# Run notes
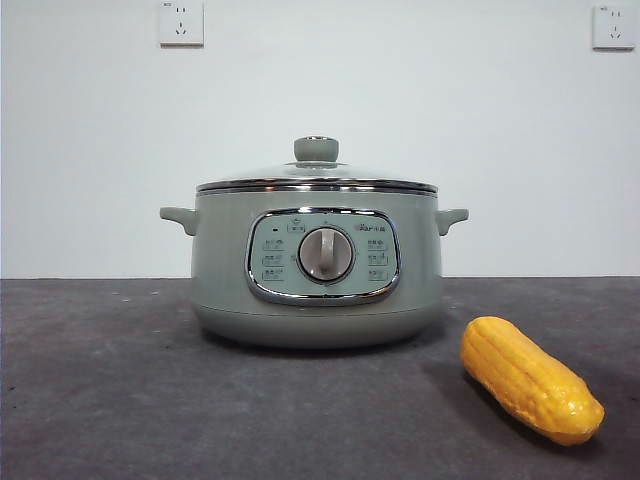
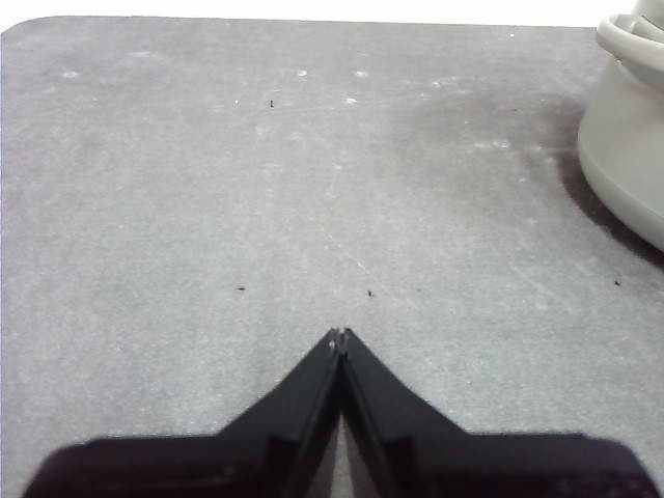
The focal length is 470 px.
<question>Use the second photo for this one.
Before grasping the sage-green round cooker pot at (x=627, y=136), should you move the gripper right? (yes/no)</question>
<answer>Yes</answer>
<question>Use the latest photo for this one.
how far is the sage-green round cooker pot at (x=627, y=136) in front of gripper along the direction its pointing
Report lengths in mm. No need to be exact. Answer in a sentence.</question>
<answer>In the gripper's forward direction, the gap from the tips to the sage-green round cooker pot at (x=627, y=136) measures 182 mm.</answer>
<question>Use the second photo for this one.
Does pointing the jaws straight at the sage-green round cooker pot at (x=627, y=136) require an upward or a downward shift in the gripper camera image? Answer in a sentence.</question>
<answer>In my own camera frame, to point at the sage-green round cooker pot at (x=627, y=136) I have to go up.</answer>
